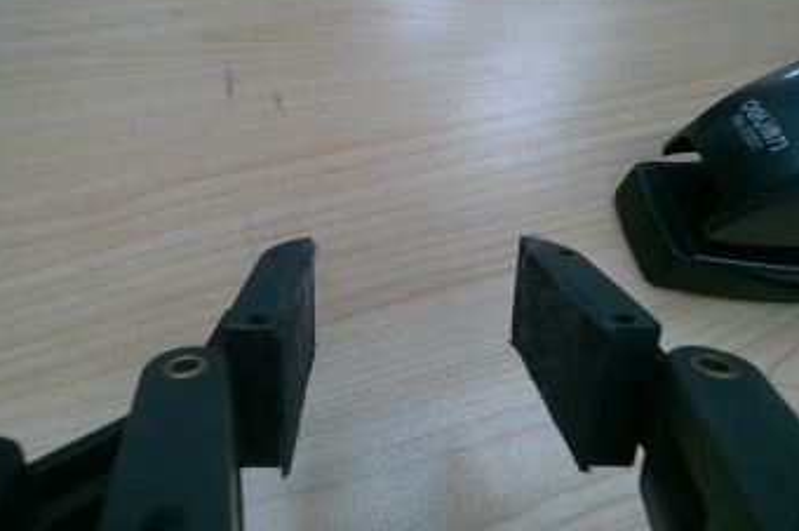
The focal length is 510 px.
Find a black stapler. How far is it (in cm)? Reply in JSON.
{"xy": [741, 219], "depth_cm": 14.2}
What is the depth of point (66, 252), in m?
0.177
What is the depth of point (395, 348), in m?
0.155
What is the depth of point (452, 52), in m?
0.256
